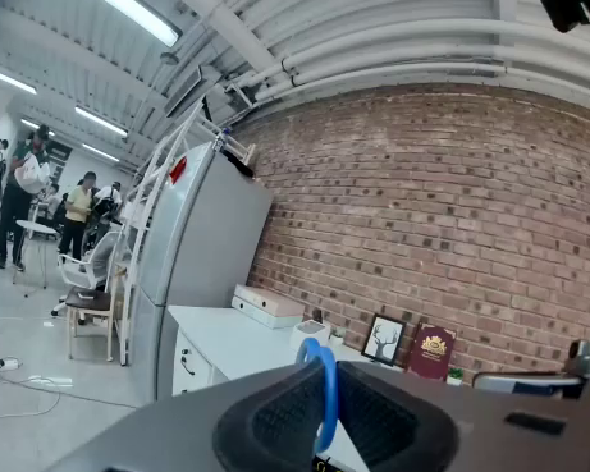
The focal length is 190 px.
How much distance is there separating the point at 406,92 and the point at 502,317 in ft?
5.005

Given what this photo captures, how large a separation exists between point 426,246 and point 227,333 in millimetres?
927

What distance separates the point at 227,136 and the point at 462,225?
4.477 feet

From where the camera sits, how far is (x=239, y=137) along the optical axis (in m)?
2.286

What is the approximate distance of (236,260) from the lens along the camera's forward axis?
1.195 m

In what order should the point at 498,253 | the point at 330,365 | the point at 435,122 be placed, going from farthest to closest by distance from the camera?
the point at 435,122 > the point at 498,253 > the point at 330,365

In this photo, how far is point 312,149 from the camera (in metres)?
1.425

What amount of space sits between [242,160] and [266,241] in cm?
89.0

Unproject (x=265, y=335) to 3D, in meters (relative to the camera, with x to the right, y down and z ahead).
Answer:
(-0.132, 0.406, 0.737)

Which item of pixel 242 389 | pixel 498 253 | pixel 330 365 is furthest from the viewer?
pixel 498 253

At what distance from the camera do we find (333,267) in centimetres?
100.8

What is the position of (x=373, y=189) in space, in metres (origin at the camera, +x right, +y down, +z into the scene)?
(0.425, -0.267, 1.019)

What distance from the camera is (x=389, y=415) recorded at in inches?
1.88

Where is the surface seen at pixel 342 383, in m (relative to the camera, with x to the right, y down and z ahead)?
(0.024, 0.081, 0.085)

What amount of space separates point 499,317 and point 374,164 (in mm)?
1023

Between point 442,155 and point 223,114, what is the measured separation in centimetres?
250.8

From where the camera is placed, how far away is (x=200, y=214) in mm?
990

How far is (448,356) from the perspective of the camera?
0.504m

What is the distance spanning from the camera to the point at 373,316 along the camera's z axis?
801 millimetres

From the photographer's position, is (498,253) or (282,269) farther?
(282,269)

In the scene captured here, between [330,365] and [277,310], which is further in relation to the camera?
[277,310]

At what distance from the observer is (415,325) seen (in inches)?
26.56

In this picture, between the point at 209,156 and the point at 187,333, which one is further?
the point at 209,156
